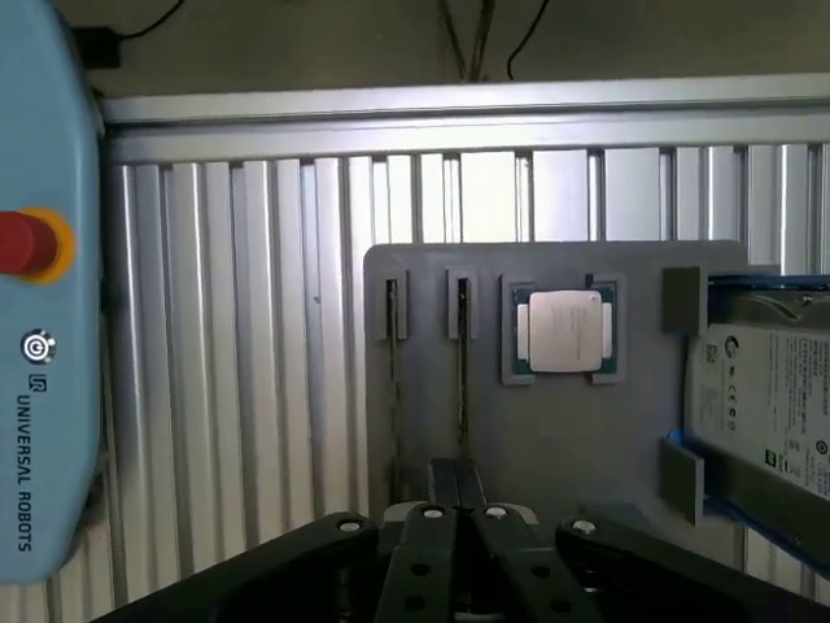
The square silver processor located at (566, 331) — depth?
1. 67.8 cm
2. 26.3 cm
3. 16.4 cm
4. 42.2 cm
2. 26.3 cm
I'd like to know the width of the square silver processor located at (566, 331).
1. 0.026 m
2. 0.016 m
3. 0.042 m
3. 0.042 m
